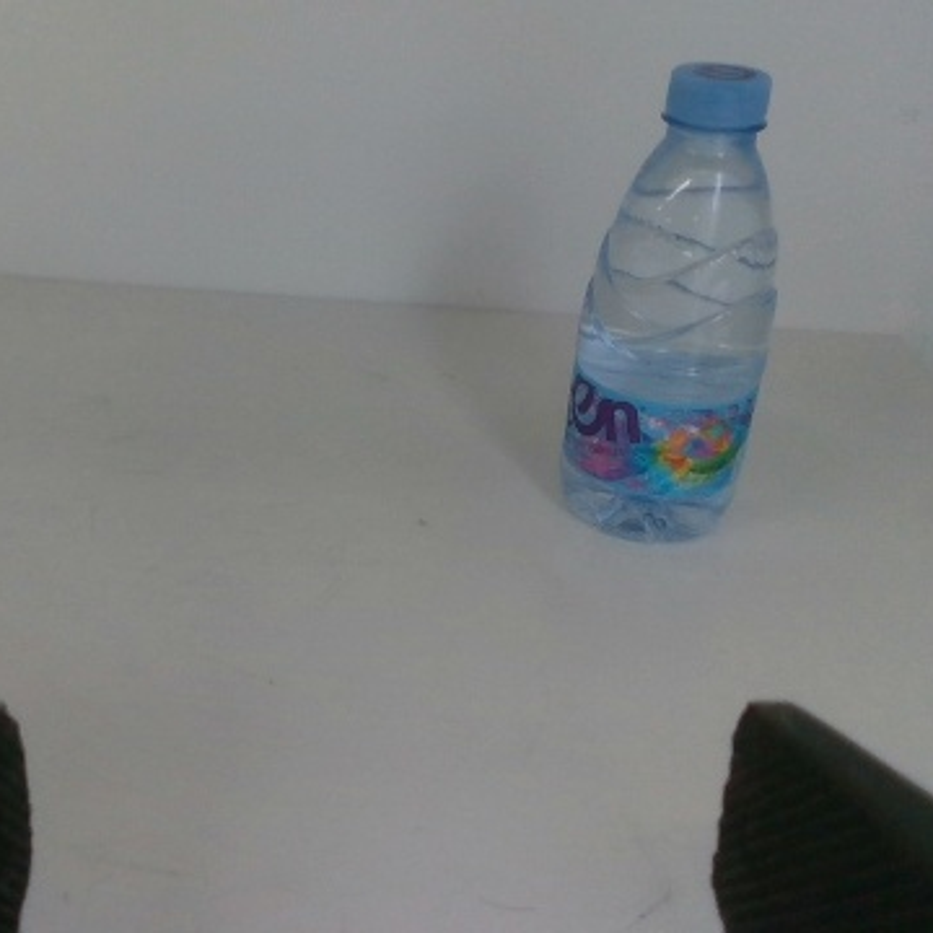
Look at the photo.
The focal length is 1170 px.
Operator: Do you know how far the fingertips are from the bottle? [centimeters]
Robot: Around 30.2 cm
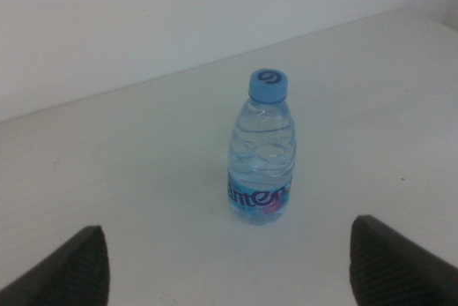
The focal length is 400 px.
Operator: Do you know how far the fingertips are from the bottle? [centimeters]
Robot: Around 23.8 cm
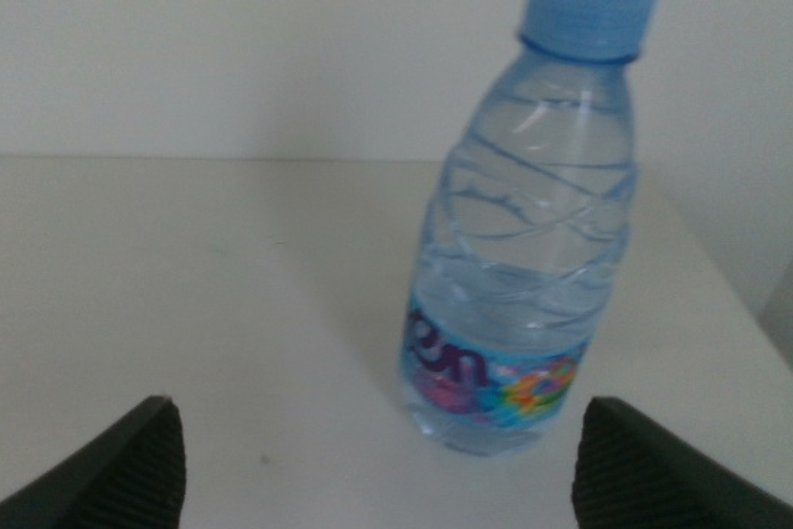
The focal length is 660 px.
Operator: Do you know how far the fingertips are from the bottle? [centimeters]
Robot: Around 9.2 cm
